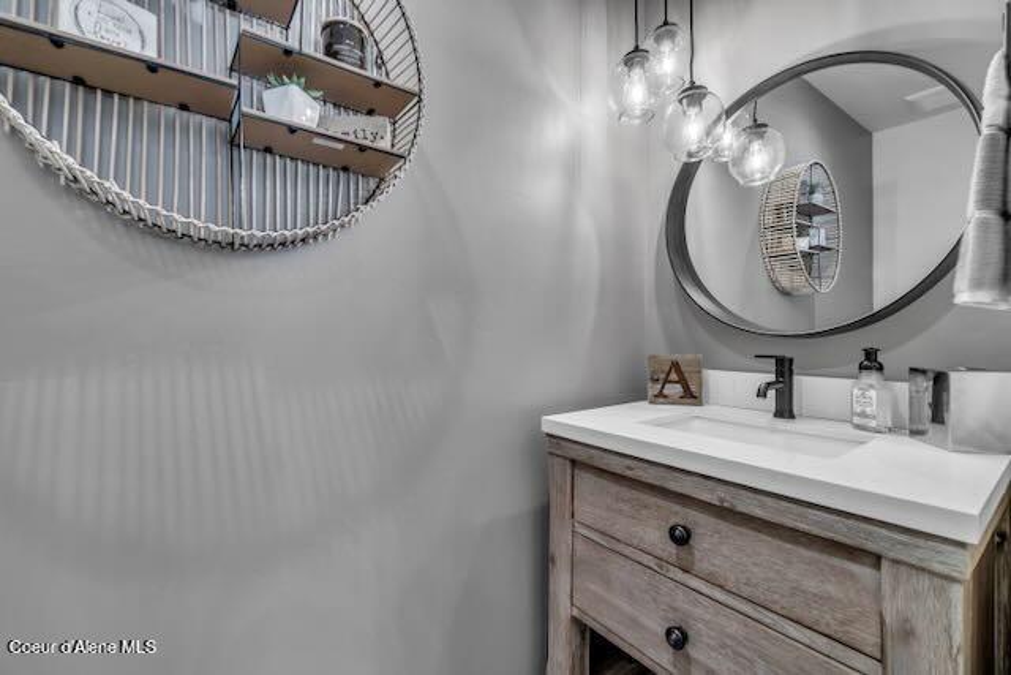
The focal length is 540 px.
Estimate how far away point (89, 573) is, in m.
0.767
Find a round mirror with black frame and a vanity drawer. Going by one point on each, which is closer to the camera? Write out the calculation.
Round mirror with black frame: pixel (831, 199), depth: about 112.4 cm
Vanity drawer: pixel (741, 555), depth: about 79.1 cm
Comparison: 79.1 < 112.4
Answer: vanity drawer
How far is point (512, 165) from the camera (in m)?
1.188
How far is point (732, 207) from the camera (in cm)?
127.9
